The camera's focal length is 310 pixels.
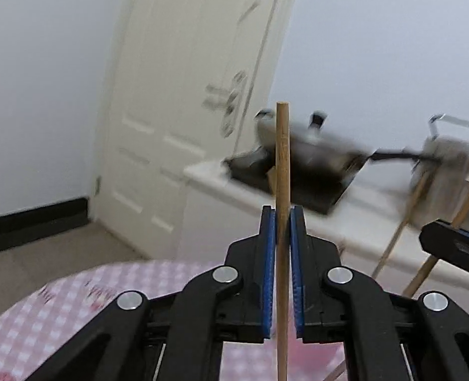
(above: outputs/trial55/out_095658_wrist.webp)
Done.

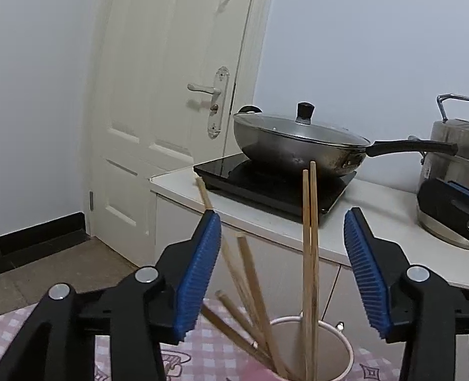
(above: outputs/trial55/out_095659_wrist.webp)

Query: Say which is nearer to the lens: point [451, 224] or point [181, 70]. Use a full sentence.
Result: Looking at point [451, 224] and point [181, 70], the camera sits closer to point [451, 224].
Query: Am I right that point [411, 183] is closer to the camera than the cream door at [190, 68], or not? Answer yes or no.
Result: Yes
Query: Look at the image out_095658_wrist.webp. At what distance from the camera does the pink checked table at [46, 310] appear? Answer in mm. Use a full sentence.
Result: The distance between the lens and the pink checked table at [46, 310] is 309 mm.
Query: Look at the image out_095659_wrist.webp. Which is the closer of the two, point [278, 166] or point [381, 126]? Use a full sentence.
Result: In the comparison between point [278, 166] and point [381, 126], the closer to the camera is point [278, 166].
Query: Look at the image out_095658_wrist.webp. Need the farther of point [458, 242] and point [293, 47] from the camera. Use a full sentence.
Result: Looking at point [458, 242] and point [293, 47], the one further back is point [293, 47].
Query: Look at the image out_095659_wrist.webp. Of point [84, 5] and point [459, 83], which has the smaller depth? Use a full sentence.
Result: Comparing how far point [84, 5] and point [459, 83] are from the camera, the nearer is point [459, 83].
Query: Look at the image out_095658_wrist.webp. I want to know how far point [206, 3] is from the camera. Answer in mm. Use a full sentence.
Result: The camera depth at point [206, 3] is 1129 mm.
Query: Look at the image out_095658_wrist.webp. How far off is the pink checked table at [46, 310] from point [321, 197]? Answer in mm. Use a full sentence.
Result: Point [321, 197] and the pink checked table at [46, 310] sit about 559 mm from each other.
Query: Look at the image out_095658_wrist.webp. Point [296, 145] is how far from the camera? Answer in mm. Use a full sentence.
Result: The range from the camera to point [296, 145] is 679 mm.
